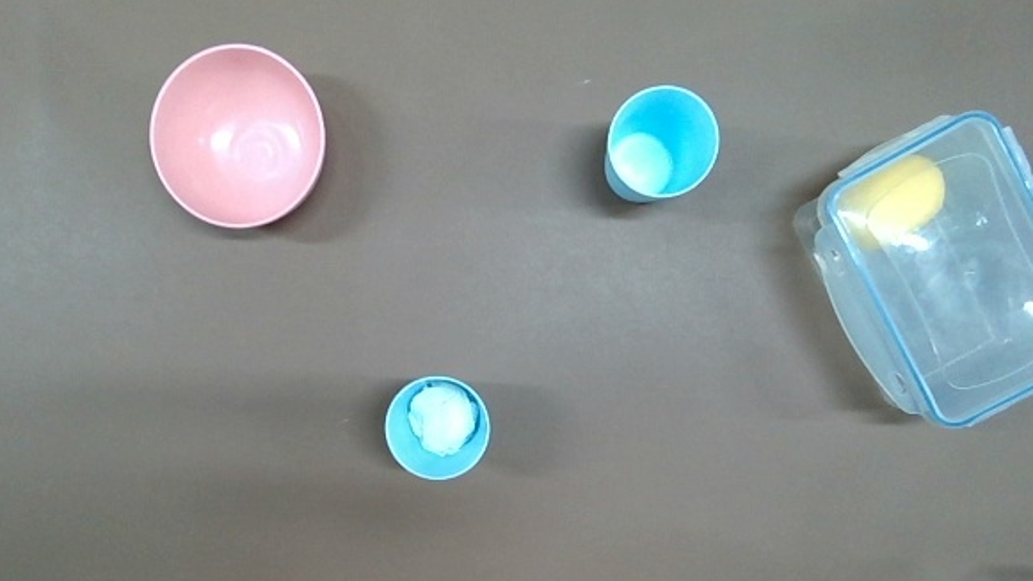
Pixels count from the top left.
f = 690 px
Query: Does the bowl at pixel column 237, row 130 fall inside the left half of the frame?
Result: yes
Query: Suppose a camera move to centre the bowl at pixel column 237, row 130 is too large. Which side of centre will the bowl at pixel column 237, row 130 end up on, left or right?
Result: right
